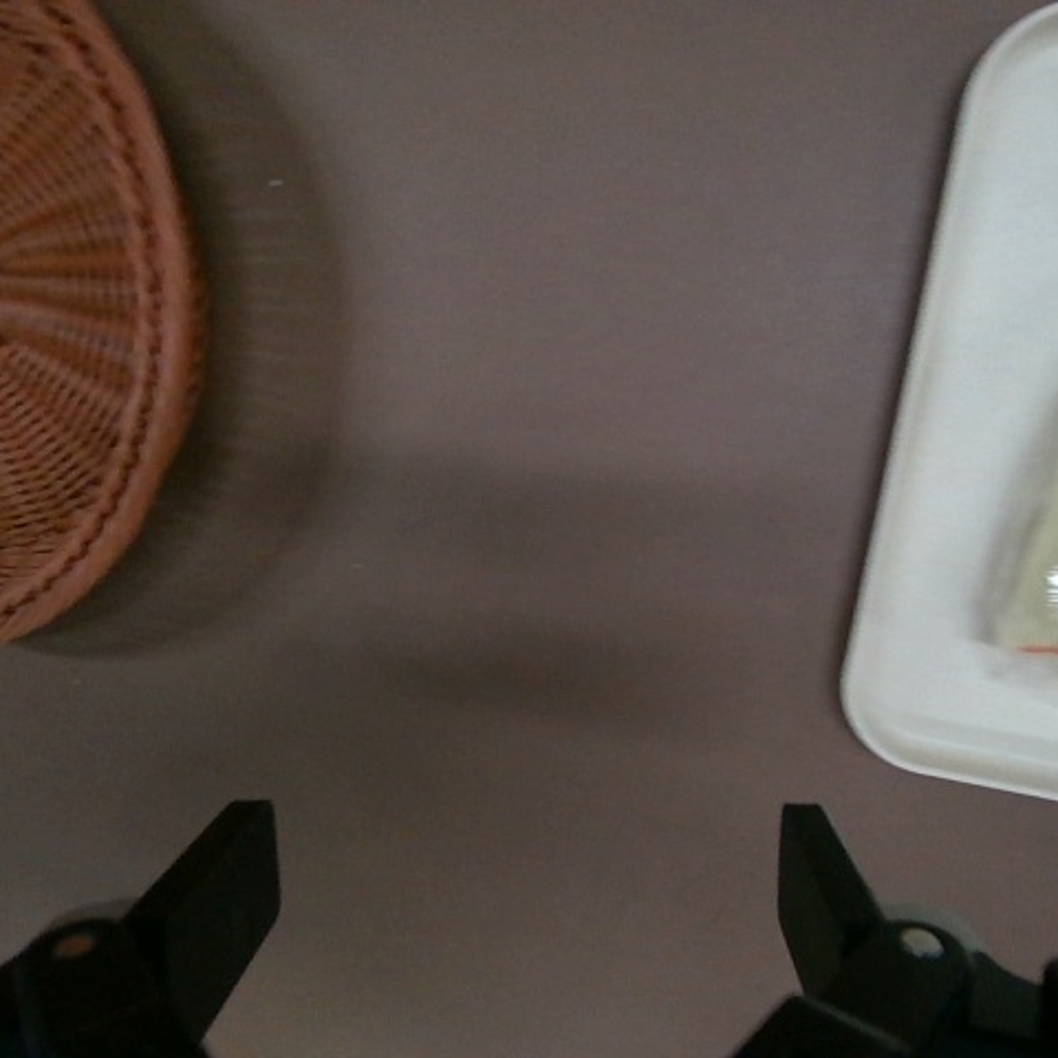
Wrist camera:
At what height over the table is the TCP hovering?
180 millimeters
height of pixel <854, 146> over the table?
0 millimeters
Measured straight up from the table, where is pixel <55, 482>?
16 millimeters
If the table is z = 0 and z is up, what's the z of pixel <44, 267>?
17 millimeters
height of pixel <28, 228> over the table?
17 millimeters
